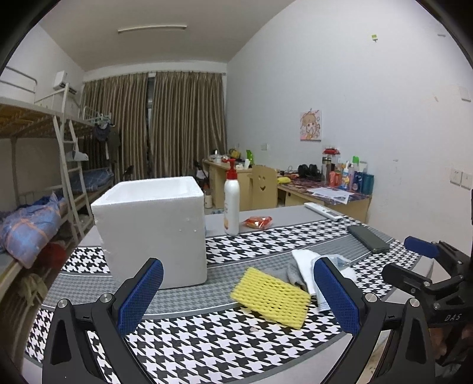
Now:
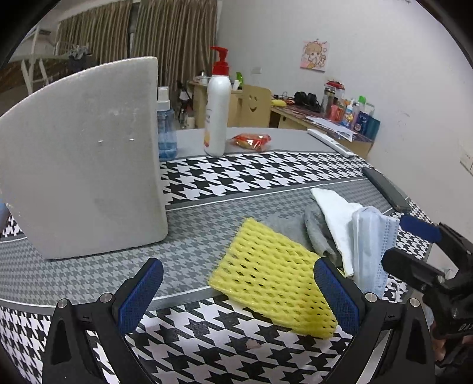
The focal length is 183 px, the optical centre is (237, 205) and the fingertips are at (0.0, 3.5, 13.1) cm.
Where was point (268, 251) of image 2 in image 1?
[260, 282]
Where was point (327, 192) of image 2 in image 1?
[302, 251]
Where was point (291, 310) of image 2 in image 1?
[274, 311]
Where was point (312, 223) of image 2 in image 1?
[290, 269]
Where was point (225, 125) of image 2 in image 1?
[238, 214]
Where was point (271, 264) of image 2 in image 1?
[263, 288]
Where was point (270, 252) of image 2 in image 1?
[261, 282]
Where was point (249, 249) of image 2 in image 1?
[250, 281]
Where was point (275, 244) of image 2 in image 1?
[265, 279]
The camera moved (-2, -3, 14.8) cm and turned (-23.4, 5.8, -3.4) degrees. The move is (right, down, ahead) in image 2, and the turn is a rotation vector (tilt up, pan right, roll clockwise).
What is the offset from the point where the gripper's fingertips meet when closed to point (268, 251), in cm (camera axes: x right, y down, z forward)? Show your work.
Match in image 1: (260, 282)
Lens distortion: too large to triangulate
Depth by eye ≈ 14.1 cm
Right of the camera = (x - centre x) * depth / focal length = (268 - 237) * 14.1 / 183 = 2.4 cm
Down from the camera = (y - centre y) * depth / focal length = (251 - 205) * 14.1 / 183 = 3.5 cm
From the fingertips = (right, down, depth) - fingertips = (2.4, 3.5, 14.1) - (0.0, 3.5, 13.1) = (2.4, 0.0, 1.0) cm
Is that point where the fingertips would close? maybe
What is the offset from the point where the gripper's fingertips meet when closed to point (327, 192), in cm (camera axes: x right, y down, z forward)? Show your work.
Match in image 1: (302, 251)
Lens distortion: small
Without the rotation = (302, 251) rotated by (23.4, -5.8, 3.4) degrees = (280, 178)
Shift in x = 280 - 327 = -47 px
Pixels from centre = 280 - 237 = 43 px
Depth = (focal length * move right - pixels from centre * move ahead) / shift = (183 * (-2) - 43 * 14.8) / (-47) = (-366 - 636.4) / (-47) = -1002.4 / (-47) = 21.3 cm
Right of the camera ≈ 11.4 cm
Down from the camera ≈ -1.7 cm
From the fingertips = (right, down, depth) - fingertips = (11.4, -1.7, 21.3) - (0.0, 3.5, 13.1) = (11.4, -5.2, 8.2) cm
Is that point where the fingertips would close? no
